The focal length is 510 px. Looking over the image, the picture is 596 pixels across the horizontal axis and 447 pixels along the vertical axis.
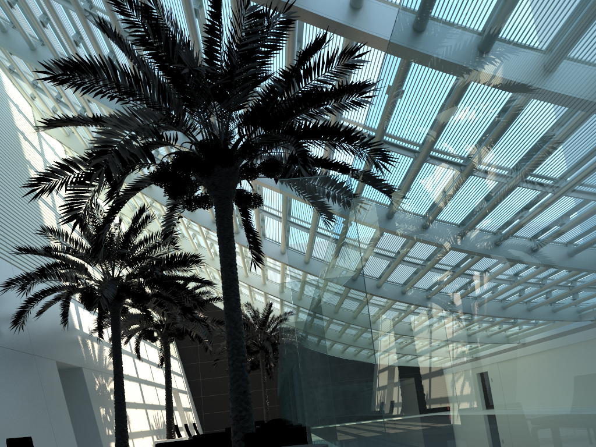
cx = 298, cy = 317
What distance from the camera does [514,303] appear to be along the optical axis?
140cm

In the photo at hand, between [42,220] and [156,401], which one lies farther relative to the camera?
[156,401]

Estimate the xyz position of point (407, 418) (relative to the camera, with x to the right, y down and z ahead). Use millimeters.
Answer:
(579, 532, 2691)

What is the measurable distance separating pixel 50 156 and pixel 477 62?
22239mm

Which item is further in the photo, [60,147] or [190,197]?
[60,147]

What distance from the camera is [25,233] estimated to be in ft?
49.3

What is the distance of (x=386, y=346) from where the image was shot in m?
3.01

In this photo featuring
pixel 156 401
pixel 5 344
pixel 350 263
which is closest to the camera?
pixel 350 263

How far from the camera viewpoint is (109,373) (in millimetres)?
18697

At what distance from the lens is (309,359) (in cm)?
334

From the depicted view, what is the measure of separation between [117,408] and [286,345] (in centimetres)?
737

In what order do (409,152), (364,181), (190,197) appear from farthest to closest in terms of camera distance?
(190,197) → (364,181) → (409,152)

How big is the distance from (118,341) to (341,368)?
1022 centimetres

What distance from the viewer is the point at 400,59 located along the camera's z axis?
2189 millimetres

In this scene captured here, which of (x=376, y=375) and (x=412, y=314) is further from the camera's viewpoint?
(x=376, y=375)

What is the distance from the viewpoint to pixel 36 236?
625 inches

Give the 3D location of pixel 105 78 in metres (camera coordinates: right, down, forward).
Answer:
(-2.51, -3.13, 6.63)

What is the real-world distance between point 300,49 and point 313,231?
267 inches

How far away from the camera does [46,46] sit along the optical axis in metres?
13.8

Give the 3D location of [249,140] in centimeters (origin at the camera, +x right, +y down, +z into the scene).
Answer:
(-63, -232, 664)

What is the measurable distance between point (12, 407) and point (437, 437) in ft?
36.6

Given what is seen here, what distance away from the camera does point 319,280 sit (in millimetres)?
3447

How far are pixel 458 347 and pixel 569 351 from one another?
0.69m
